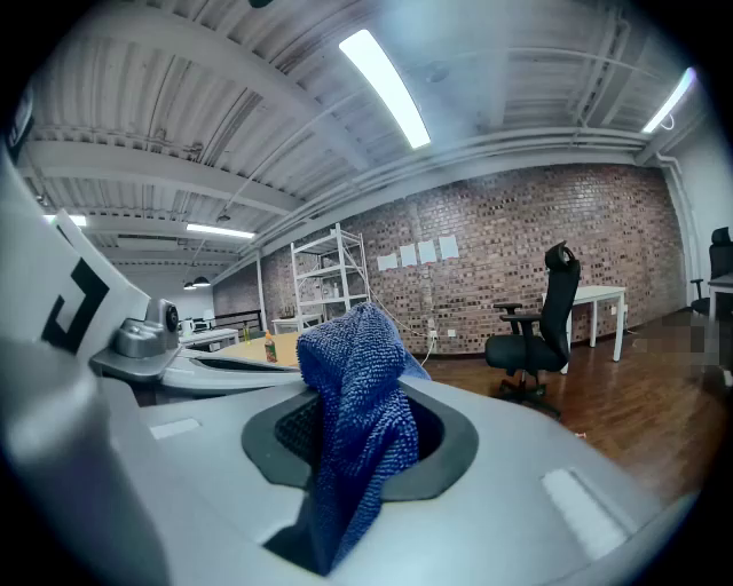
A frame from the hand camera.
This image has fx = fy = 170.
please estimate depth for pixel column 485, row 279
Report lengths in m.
1.90 m
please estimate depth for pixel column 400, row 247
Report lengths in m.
2.42 m
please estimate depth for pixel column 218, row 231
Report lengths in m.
2.28 m
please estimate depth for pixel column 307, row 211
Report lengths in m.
2.79 m
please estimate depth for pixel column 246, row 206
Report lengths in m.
2.71 m
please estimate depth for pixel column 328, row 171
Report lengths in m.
2.35 m
